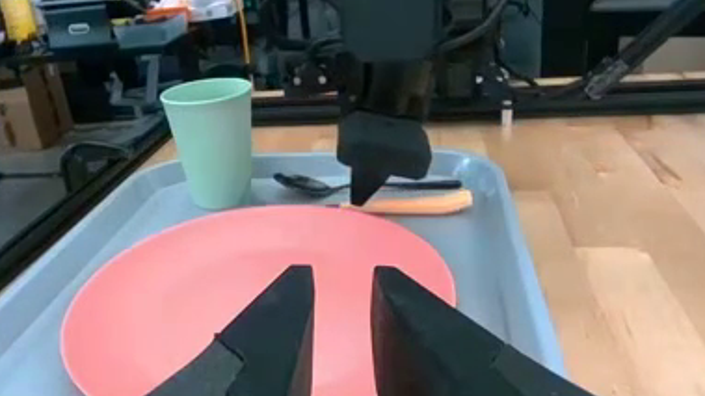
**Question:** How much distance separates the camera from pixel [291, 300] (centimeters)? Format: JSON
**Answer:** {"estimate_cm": 9}

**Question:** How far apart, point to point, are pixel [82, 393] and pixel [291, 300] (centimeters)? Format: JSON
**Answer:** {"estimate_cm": 30}

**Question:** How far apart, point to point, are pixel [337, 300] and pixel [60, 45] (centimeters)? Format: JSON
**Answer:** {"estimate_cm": 195}

